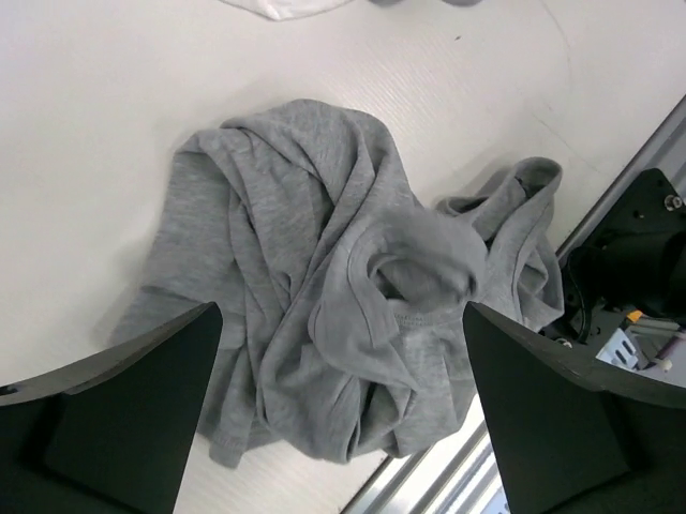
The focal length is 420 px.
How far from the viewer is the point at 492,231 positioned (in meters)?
0.300

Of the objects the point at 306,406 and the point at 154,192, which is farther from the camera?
the point at 154,192

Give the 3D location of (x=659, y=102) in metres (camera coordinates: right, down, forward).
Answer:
(0.290, -0.149, 0.383)

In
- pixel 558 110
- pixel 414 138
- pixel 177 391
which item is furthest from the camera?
pixel 558 110

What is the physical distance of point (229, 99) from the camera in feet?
0.901

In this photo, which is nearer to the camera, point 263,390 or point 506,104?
point 263,390

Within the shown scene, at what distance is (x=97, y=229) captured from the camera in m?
0.253

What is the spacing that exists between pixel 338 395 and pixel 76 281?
0.170 meters

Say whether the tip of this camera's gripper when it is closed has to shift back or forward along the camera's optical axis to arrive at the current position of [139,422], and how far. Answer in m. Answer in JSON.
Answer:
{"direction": "back", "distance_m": 0.056}

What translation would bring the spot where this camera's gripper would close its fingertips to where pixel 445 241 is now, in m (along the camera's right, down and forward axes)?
(0.051, -0.028, 0.060)

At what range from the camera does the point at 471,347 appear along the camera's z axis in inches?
5.68

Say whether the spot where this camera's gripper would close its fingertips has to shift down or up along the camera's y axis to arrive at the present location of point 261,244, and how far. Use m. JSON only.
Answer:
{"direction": "up", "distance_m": 0.028}

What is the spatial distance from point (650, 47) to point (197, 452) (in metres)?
0.503

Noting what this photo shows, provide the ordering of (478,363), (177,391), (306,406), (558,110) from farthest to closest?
(558,110) > (306,406) > (478,363) > (177,391)

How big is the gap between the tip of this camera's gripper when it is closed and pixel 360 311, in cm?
5.8

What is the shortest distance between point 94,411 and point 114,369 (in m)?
0.012

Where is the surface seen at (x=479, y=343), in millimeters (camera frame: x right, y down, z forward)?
(43, 26, 135)

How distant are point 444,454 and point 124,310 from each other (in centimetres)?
24.9

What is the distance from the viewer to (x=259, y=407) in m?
0.248

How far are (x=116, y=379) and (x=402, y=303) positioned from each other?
181mm

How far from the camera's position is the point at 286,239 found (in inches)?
9.45

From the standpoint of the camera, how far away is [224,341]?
0.253 meters

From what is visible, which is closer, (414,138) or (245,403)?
(245,403)

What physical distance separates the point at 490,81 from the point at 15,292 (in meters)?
0.358

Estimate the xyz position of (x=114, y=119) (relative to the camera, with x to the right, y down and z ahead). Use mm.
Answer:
(-142, -89, 255)

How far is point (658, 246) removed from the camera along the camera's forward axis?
291mm

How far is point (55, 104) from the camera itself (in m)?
0.247
